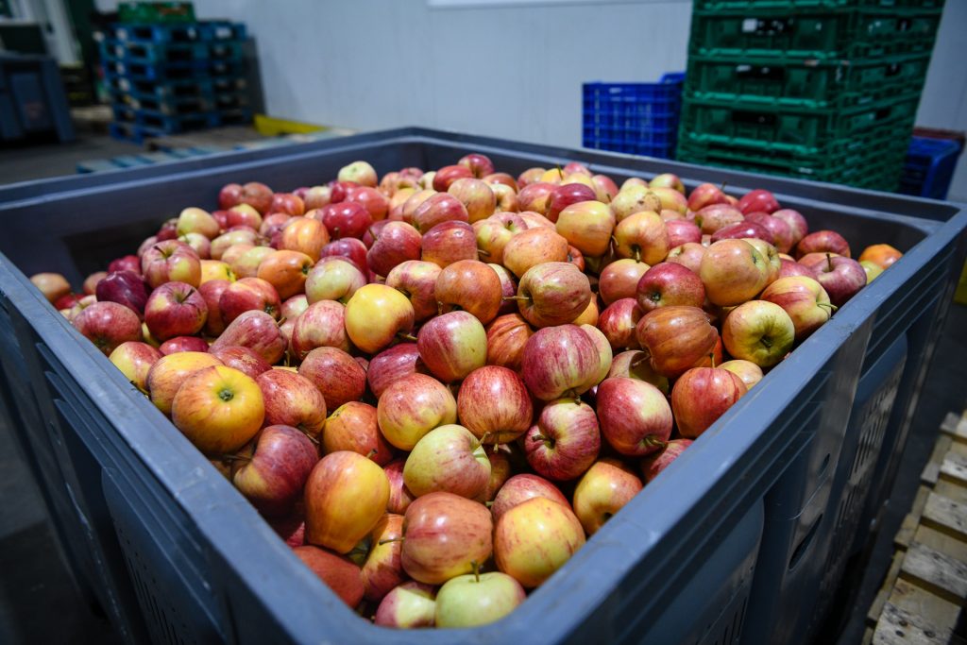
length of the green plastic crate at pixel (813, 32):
2 feet
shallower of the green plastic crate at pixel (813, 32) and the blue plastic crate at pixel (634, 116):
the green plastic crate
